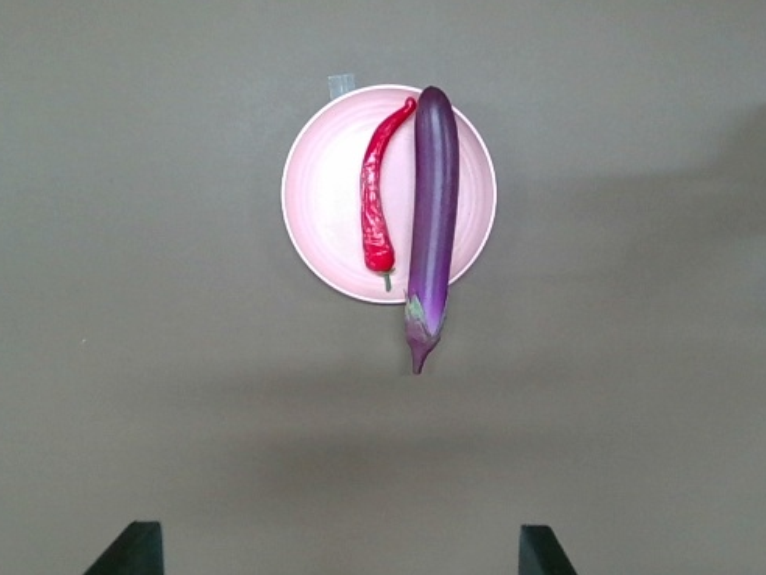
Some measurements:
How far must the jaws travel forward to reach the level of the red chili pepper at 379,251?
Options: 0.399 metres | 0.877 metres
0.399 metres

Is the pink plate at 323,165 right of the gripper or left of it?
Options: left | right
left

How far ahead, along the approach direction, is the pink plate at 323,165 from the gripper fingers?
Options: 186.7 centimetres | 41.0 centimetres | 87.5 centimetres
41.0 centimetres

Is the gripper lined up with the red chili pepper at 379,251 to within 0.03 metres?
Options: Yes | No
No

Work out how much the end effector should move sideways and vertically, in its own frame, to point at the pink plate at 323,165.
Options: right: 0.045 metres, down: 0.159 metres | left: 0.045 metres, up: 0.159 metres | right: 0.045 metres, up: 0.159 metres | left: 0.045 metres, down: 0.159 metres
left: 0.045 metres, up: 0.159 metres

